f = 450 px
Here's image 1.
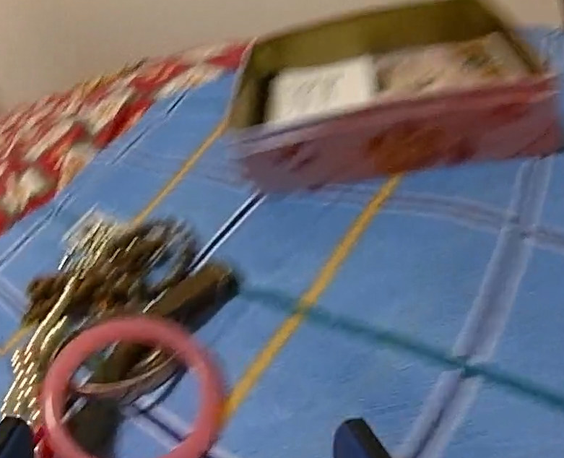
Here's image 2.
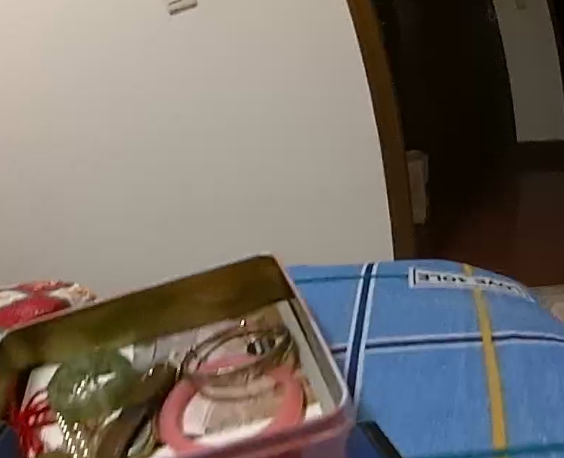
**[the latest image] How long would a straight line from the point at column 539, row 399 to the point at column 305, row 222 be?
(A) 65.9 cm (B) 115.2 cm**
B

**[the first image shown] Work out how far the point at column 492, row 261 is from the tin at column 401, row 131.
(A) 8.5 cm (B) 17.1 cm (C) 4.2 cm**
A

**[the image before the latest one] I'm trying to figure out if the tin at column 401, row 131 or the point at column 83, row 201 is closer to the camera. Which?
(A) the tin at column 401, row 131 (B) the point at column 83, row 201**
A

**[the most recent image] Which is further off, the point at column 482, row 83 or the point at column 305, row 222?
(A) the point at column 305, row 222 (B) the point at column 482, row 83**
B

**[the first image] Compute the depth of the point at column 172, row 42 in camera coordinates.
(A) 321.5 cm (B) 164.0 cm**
B

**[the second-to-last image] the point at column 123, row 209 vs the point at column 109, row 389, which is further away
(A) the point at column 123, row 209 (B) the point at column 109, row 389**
A

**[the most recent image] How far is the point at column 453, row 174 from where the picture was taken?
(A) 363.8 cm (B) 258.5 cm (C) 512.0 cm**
B

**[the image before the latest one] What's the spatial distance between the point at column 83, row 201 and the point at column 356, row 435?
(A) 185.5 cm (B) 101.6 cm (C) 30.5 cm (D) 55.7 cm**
C

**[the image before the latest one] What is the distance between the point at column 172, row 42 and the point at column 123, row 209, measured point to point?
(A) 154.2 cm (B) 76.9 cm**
A

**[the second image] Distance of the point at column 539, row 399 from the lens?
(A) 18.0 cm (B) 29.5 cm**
A

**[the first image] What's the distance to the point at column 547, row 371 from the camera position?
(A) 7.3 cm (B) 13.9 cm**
B

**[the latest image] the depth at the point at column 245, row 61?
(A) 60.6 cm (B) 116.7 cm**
B

